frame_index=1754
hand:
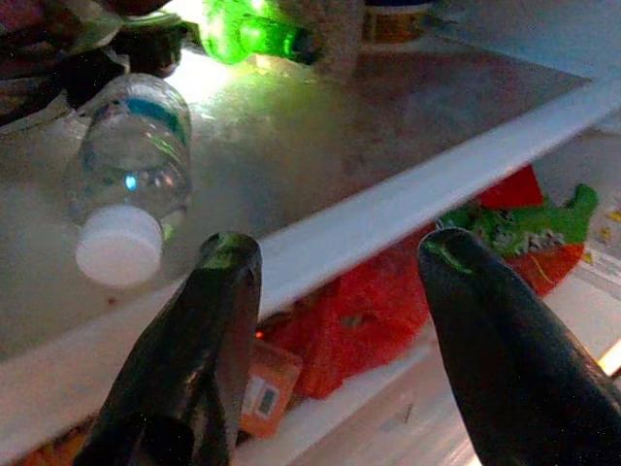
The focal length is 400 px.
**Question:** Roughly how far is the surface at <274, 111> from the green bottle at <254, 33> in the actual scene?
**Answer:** 9.7 cm

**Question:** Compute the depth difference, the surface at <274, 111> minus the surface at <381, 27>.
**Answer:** -10.7 cm

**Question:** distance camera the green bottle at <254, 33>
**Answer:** 35.5 cm

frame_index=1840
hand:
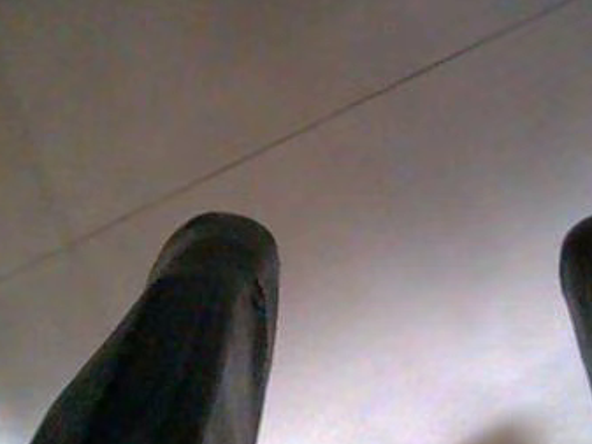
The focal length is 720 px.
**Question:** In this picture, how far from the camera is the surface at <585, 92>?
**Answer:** 59.7 cm

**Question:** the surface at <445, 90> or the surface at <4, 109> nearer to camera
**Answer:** the surface at <445, 90>

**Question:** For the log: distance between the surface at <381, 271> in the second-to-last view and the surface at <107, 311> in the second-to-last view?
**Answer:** 21.2 cm

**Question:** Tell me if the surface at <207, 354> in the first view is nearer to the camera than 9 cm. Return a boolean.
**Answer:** true

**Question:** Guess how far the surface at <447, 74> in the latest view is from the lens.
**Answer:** 63.2 cm

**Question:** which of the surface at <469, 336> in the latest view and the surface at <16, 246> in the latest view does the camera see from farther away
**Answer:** the surface at <16, 246> in the latest view

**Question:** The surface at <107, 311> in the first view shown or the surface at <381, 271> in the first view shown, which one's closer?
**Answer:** the surface at <107, 311> in the first view shown

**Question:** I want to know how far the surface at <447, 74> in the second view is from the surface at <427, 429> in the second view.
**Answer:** 31.9 cm

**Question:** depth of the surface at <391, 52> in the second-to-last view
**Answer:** 41.0 cm

